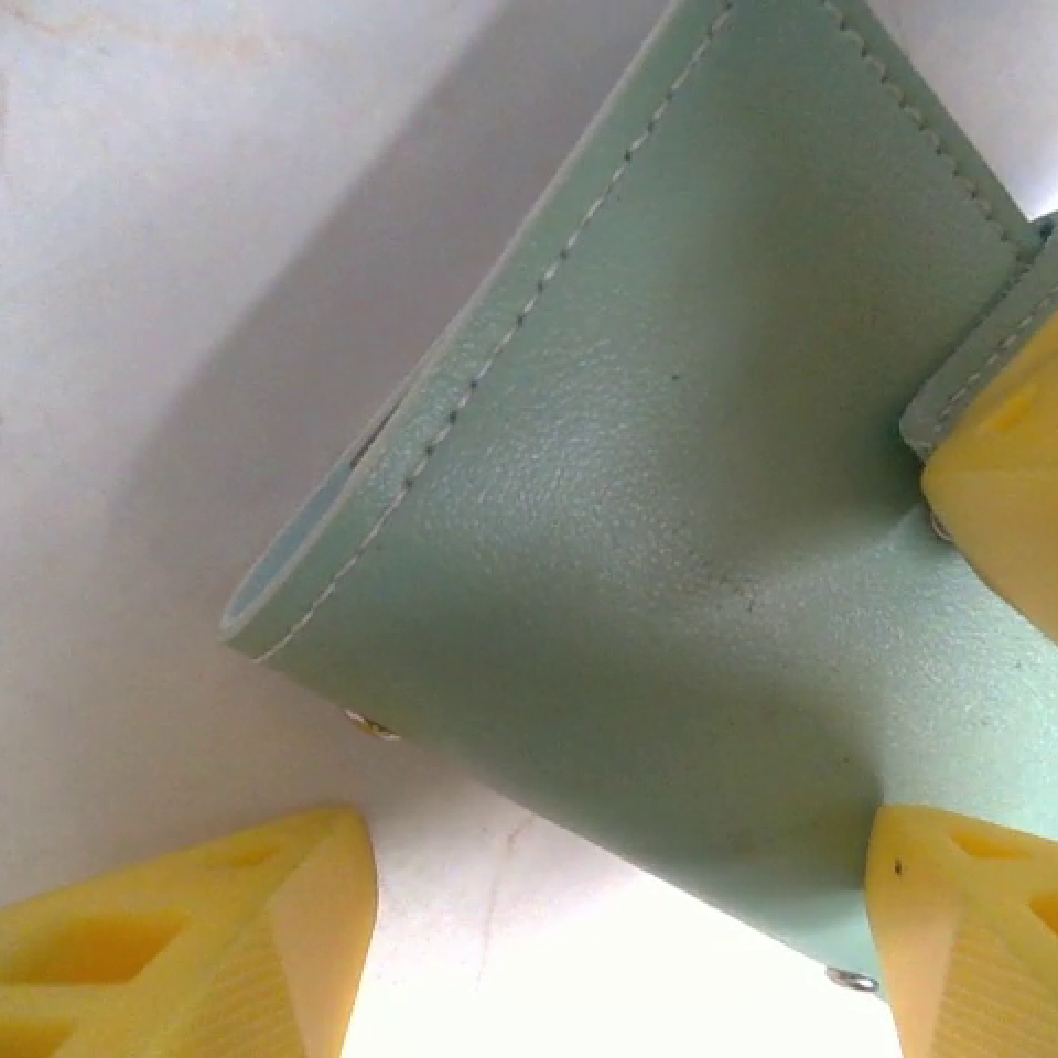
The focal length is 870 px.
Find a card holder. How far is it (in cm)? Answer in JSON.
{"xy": [713, 530], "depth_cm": 7.8}
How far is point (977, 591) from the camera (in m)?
0.09
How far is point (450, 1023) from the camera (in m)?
0.10
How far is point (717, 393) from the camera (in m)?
0.07
